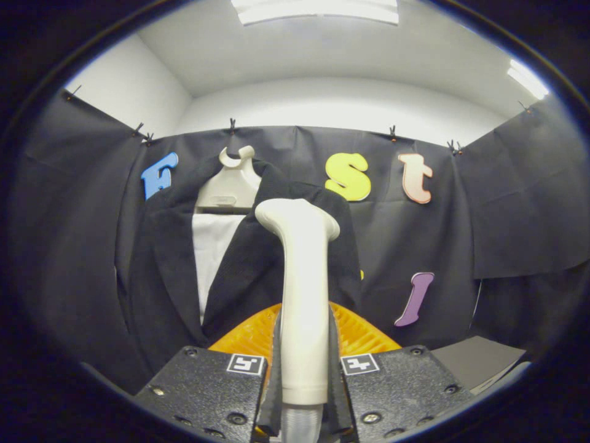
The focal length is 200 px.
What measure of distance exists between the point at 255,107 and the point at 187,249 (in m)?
1.45

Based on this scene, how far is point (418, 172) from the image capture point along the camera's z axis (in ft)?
2.46

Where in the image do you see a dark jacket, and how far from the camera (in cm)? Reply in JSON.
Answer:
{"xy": [168, 270], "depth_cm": 24.1}

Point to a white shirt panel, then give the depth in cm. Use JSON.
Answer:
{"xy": [210, 253], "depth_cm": 26.4}

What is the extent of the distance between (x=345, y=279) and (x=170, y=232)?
0.27 meters

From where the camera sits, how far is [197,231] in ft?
0.89

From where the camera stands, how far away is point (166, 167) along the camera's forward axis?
2.743 ft

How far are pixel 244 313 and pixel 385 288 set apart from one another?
63.5 centimetres

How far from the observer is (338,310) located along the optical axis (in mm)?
118

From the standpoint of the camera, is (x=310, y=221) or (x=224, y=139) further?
(x=224, y=139)

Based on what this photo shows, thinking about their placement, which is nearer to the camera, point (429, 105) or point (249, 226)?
point (249, 226)

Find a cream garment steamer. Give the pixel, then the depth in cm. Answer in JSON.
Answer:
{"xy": [303, 289], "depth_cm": 11.5}

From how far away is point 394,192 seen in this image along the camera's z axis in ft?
2.46

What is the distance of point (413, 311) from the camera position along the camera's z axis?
66.4 cm

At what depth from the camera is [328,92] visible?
1104mm

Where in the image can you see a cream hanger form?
[230, 185]

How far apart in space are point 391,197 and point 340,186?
0.728 ft

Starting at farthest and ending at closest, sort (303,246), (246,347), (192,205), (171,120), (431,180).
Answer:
(171,120) → (431,180) → (192,205) → (303,246) → (246,347)

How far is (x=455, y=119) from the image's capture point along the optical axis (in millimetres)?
797

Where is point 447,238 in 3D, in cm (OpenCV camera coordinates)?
(68.3, 8.5, 69.2)

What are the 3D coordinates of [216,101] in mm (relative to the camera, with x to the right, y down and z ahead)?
(-753, -1271, 1400)
